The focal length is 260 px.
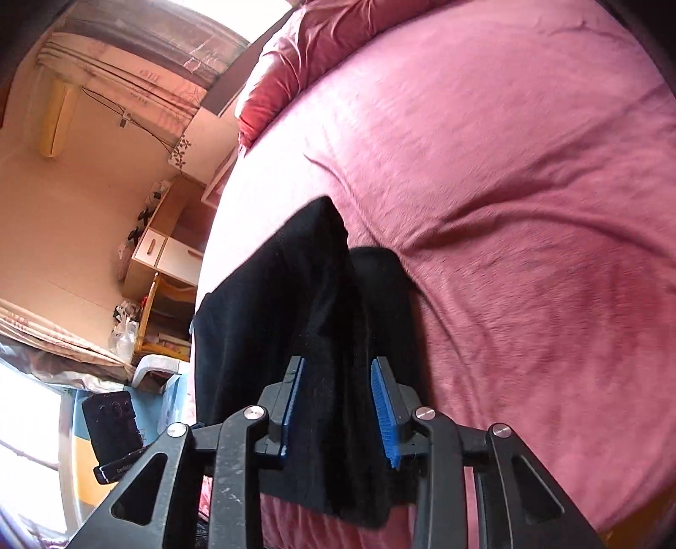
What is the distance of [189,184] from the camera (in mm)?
1830

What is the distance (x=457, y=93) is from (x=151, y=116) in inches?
81.93

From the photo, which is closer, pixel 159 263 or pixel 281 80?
pixel 281 80

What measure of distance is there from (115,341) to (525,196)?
184.5 cm

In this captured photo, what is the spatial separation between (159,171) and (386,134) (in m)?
2.29

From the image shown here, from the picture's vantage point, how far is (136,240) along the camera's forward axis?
1635 millimetres

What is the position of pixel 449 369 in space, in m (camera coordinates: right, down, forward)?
(0.075, 0.050, 0.153)

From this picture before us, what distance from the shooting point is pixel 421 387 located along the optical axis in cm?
15.4

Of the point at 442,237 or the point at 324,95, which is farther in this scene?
the point at 324,95

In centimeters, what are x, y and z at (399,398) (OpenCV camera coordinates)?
(2.3, 3.8, 8.6)

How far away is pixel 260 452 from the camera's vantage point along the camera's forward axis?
0.07m

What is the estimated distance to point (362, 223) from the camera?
0.815 feet

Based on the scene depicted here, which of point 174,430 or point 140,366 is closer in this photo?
point 174,430

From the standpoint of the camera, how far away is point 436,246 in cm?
19.0

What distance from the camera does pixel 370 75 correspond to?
1.362 ft

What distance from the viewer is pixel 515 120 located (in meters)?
0.16

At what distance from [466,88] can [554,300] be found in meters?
0.27
